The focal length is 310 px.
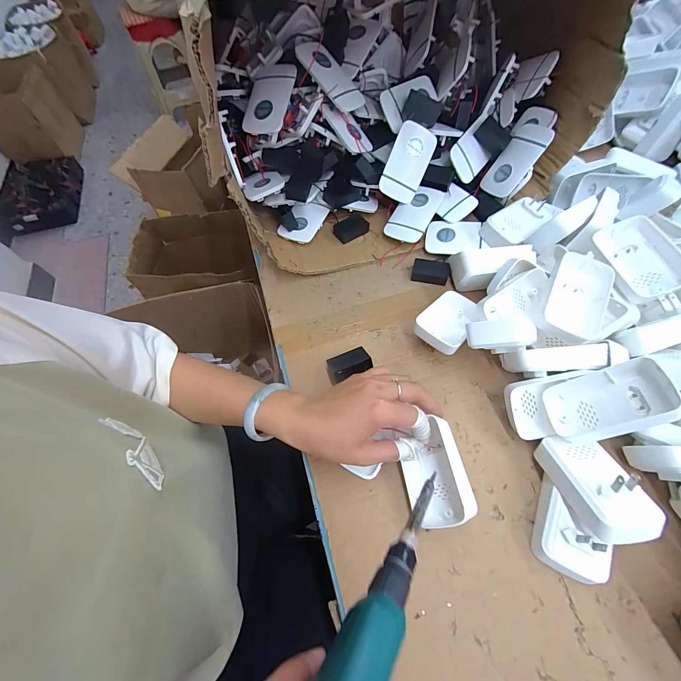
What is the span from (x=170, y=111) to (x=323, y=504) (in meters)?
2.642

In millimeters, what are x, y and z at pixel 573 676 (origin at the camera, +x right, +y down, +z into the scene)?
(189, 272, 254)

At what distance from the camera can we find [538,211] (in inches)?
16.89

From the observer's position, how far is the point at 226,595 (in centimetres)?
31.0

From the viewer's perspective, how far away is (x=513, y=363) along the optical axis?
0.347 meters

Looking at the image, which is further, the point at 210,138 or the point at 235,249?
the point at 235,249

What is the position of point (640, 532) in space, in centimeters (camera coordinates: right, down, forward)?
(24.2, 15.6, 25.3)

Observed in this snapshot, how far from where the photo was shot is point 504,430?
1.136ft

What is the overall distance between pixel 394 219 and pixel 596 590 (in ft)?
1.541

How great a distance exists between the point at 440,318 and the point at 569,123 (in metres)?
0.348

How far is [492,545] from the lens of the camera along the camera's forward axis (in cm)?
29.7

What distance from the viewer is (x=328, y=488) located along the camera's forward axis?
12.90 inches

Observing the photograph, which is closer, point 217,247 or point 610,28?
point 610,28

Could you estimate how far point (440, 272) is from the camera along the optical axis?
442 mm

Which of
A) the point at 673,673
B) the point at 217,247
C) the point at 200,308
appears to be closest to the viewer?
the point at 673,673

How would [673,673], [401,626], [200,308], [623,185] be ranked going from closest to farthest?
[401,626], [673,673], [623,185], [200,308]

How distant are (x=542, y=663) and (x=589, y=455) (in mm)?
175

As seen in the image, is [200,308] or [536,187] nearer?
[536,187]

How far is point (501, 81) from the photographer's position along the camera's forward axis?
450mm

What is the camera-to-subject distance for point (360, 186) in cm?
47.9

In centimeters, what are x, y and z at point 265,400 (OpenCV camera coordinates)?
(-7.5, 6.0, 31.1)

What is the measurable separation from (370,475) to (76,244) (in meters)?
1.993

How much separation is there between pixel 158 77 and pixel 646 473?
299.0cm
